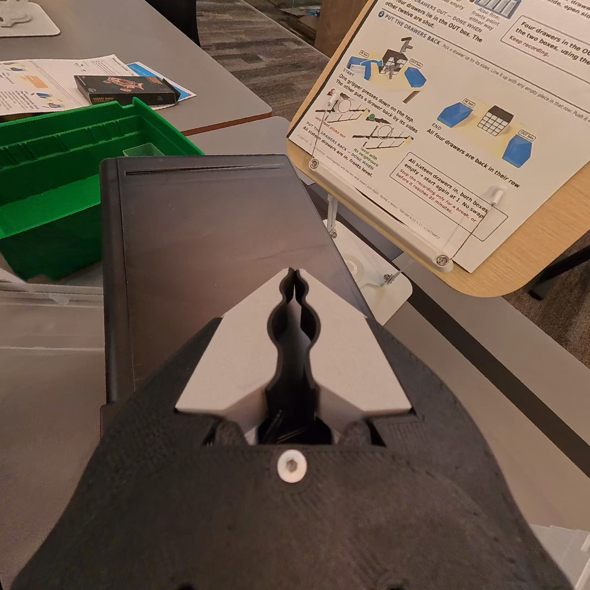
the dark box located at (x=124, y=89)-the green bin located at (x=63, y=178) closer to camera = green bin
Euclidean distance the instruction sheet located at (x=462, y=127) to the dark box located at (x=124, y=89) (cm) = 69.1
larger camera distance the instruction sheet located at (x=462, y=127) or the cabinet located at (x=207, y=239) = instruction sheet
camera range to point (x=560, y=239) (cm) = 24.5
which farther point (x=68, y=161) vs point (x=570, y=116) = point (x=68, y=161)
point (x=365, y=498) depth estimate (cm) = 4.5
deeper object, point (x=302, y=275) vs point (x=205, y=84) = point (x=205, y=84)
